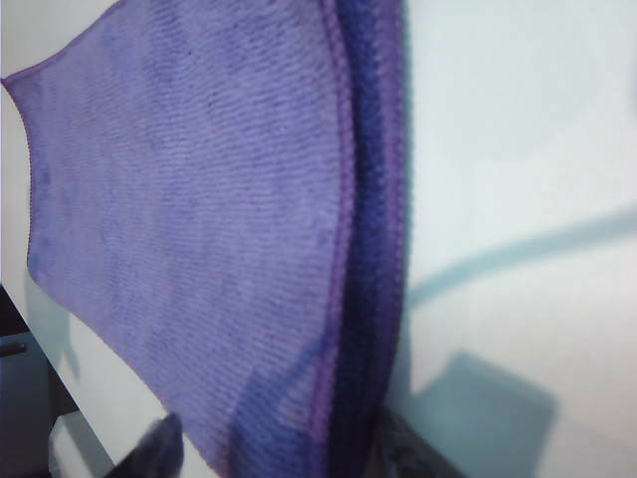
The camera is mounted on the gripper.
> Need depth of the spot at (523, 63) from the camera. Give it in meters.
Close to 0.073 meters.
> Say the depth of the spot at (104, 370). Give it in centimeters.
Estimated at 27.3 centimeters.
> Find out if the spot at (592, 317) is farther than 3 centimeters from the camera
yes
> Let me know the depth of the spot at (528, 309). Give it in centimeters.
The spot at (528, 309) sits about 7.6 centimeters away.
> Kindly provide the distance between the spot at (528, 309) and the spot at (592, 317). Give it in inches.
Around 0.4 inches, point to point.
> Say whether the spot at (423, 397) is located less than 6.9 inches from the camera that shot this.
yes
